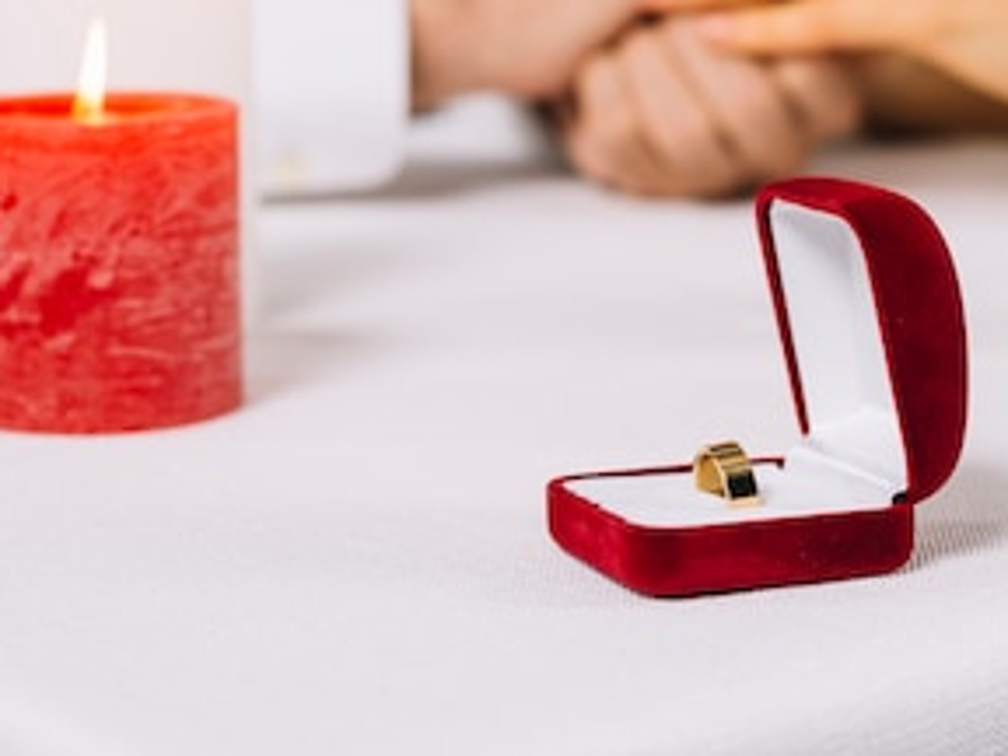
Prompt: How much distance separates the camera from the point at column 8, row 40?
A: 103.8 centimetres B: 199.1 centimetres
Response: A

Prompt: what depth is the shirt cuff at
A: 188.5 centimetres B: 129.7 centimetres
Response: B

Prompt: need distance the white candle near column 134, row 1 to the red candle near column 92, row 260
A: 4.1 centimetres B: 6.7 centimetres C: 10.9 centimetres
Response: C

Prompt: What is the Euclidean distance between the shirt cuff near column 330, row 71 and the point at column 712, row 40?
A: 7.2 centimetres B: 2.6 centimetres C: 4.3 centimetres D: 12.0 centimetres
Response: D

